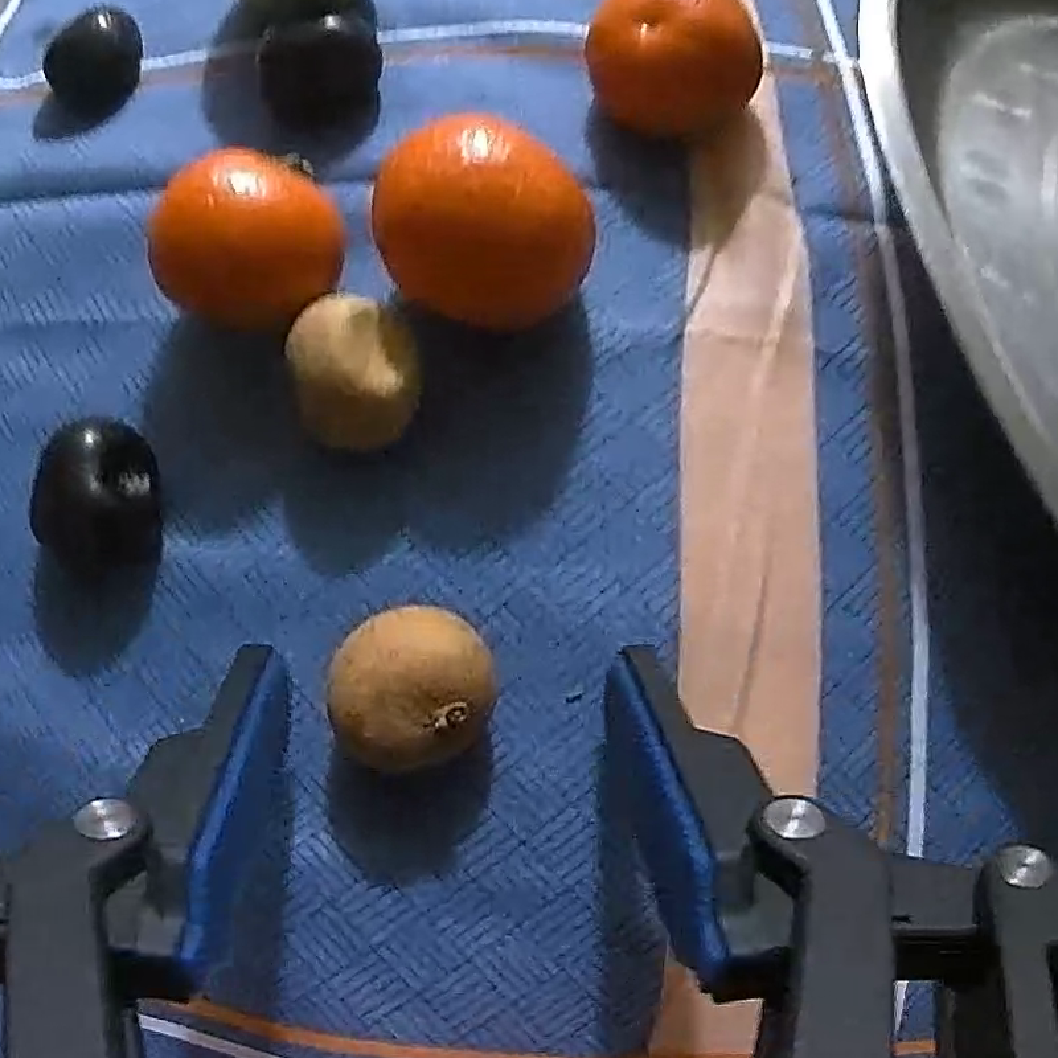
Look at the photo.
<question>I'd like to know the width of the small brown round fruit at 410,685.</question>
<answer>2.6 cm.</answer>
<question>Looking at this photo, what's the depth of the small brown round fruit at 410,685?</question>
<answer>11.5 cm.</answer>
